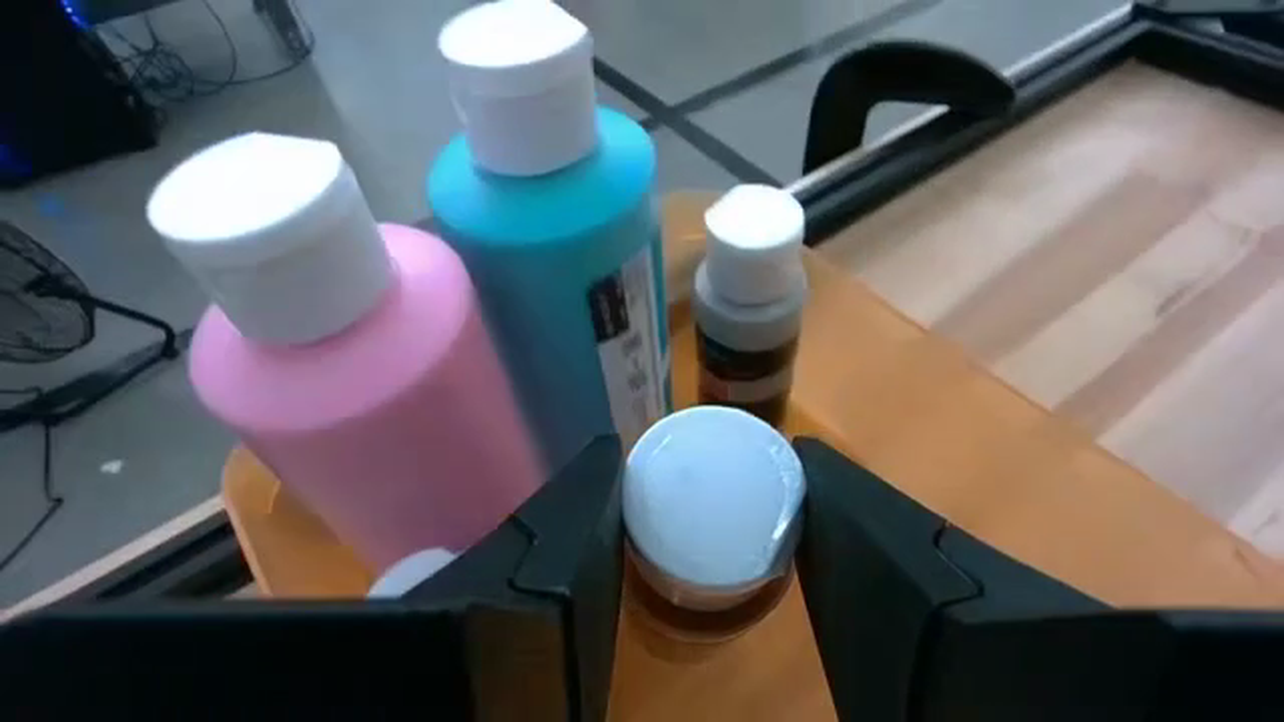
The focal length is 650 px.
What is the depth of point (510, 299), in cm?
13.1
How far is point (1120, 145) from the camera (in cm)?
34.3
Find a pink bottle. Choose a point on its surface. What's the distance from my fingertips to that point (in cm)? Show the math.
Where the fingertips would meet: at (706, 480), depth ≈ 11.0 cm
Pink bottle: at (350, 372), depth ≈ 10.0 cm
Forward = object depth − fingertip depth = 10.0 − 11.0 = -1.0 cm
Right of the fingertips ≈ -5.6 cm
Down from the fingertips ≈ -1.8 cm
Total distance = √(forward² + right² + down²) = √((-1.0)² + (-5.6)² + (-1.8)²) = 6.0 cm
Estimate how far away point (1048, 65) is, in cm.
36.4
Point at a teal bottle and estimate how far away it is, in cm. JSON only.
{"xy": [542, 179], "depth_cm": 12.4}
